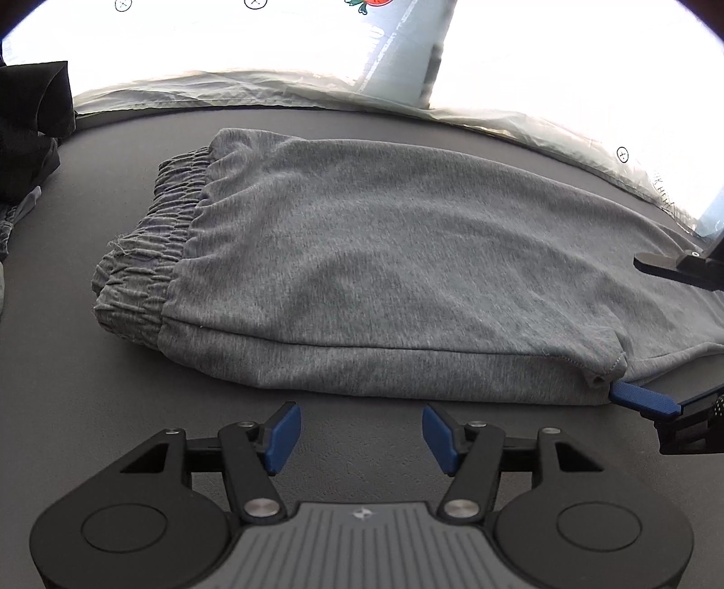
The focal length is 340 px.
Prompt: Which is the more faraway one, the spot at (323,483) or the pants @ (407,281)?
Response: The pants @ (407,281).

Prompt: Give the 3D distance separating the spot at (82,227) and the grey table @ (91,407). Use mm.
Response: 181 mm.

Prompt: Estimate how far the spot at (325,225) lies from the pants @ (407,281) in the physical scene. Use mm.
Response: 68 mm.

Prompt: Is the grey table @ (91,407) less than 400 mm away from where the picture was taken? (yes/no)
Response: Yes.

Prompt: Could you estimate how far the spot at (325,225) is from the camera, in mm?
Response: 219 mm.

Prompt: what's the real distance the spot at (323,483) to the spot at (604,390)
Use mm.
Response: 191 mm.

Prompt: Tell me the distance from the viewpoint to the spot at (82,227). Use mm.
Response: 219 mm.

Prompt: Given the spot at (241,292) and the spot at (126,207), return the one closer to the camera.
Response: The spot at (241,292).

